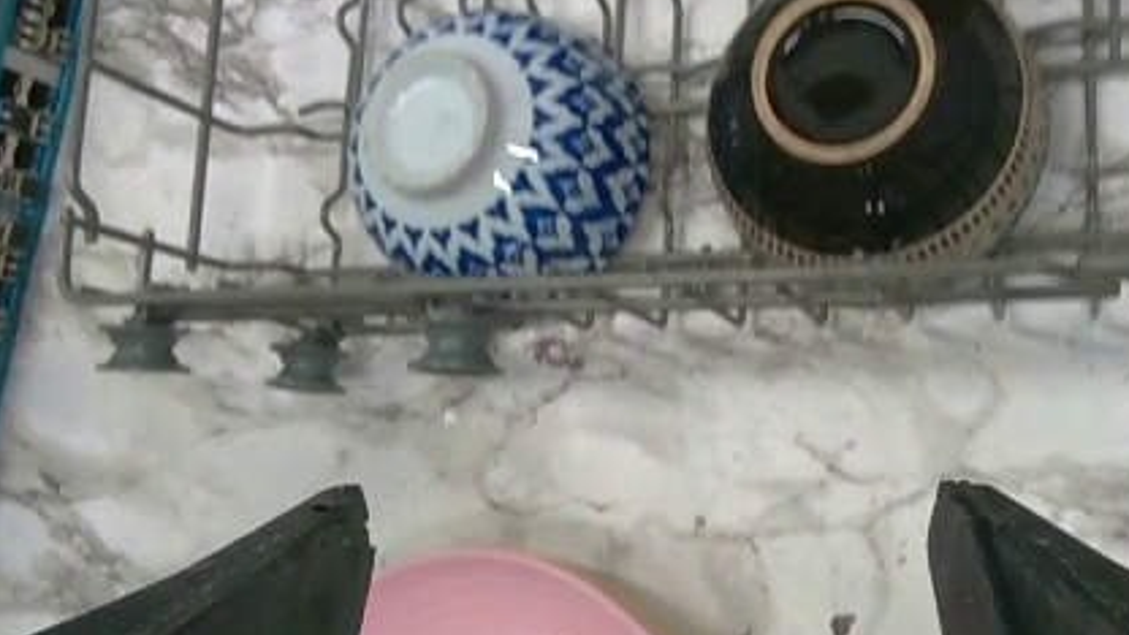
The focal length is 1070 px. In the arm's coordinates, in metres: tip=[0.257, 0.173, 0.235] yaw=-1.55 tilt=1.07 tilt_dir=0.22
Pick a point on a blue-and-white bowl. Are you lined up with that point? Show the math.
Blue-and-white bowl: at (500, 131)
Where the gripper would land if it went straight down: (910, 530)
Offset right in the image ≈ -0.117 m
Offset up in the image ≈ 0.132 m
Image right, in the arm's axes = (cos(yaw), sin(yaw)) = (cos(-1.55), sin(-1.55)) = (0.021, -1.000)
Image up, in the arm's axes = (-sin(yaw), cos(yaw)) = (1.000, 0.021)
Move = offset right × image right + offset up × image up = -0.117 × (0.021, -1.000) + 0.132 × (1.000, 0.021) = (0.130, 0.120) m
New position = tip + move = (0.257, 0.173) + (0.130, 0.120) = (0.387, 0.293) m
Length of the move = √(0.130² + 0.120²) = 0.177 m
Lined up (within 0.02 m)? 0.177 ≥ 0.02, so no
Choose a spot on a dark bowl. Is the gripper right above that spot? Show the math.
Dark bowl: at (880, 93)
Where the gripper would land if it went straight down: (910, 530)
Offset right in the image ≈ 0.010 m, ignoring height (the point only appears left of the landing spot because of the viewpoint)
Offset up in the image ≈ 0.121 m
Image right, in the arm's axes = (cos(yaw), sin(yaw)) = (cos(-1.55), sin(-1.55)) = (0.021, -1.000)
Image up, in the arm's axes = (-sin(yaw), cos(yaw)) = (1.000, 0.021)
Move = offset right × image right + offset up × image up = 0.010 × (0.021, -1.000) + 0.121 × (1.000, 0.021) = (0.121, -0.007) m
New position = tip + move = (0.257, 0.173) + (0.121, -0.007) = (0.378, 0.166) m
Length of the move = √(0.121² + (-0.007)²) = 0.121 m
Lined up (within 0.02 m)? 0.121 ≥ 0.02, so no
